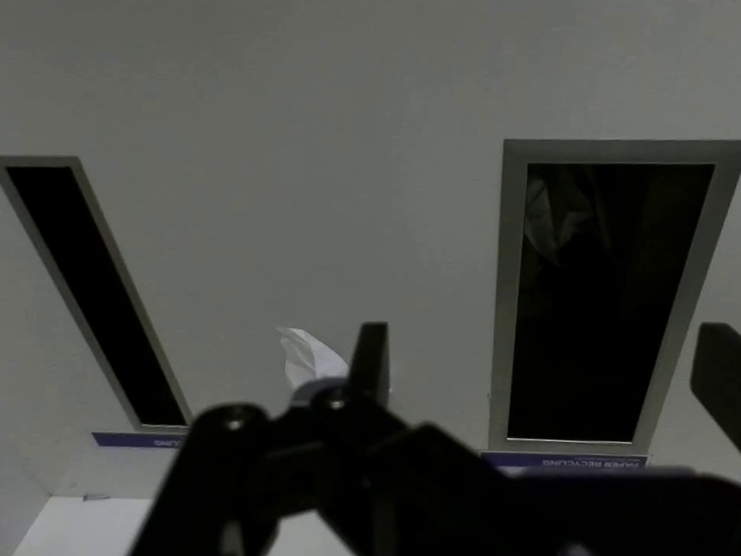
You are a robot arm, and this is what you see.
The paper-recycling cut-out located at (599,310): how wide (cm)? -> 16.2cm
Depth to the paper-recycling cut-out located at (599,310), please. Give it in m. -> 0.469m
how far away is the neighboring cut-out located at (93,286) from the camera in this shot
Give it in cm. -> 48.4cm
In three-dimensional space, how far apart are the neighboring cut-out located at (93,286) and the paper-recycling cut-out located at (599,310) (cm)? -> 42.9cm
